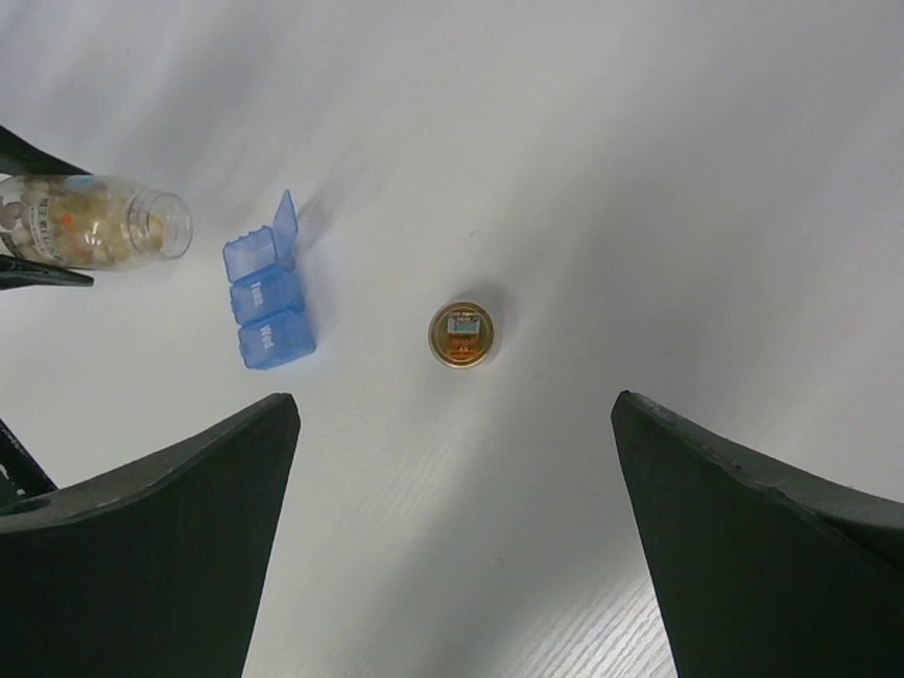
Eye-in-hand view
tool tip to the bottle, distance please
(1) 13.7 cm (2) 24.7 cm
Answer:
(2)
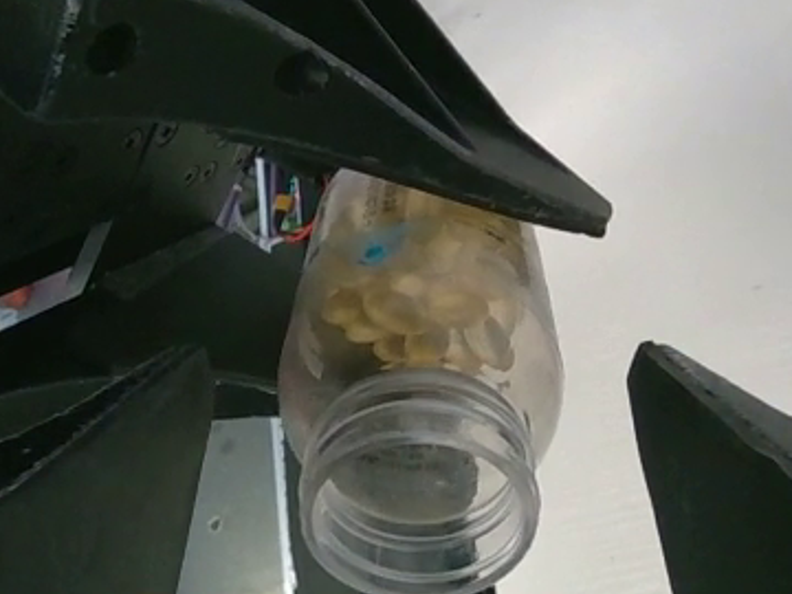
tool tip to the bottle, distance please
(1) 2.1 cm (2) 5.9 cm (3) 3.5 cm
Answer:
(1)
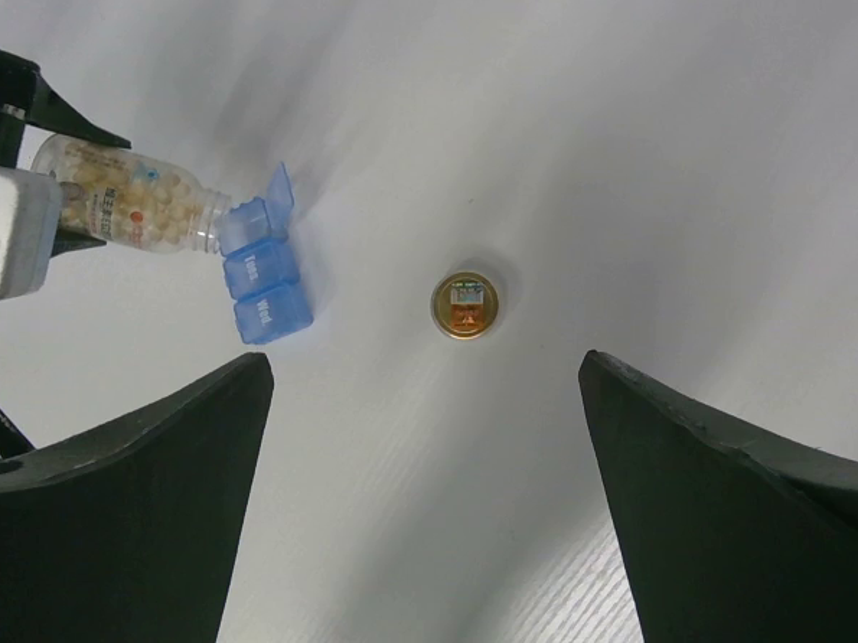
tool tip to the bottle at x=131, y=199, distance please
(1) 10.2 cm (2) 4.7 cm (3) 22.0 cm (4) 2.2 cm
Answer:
(3)
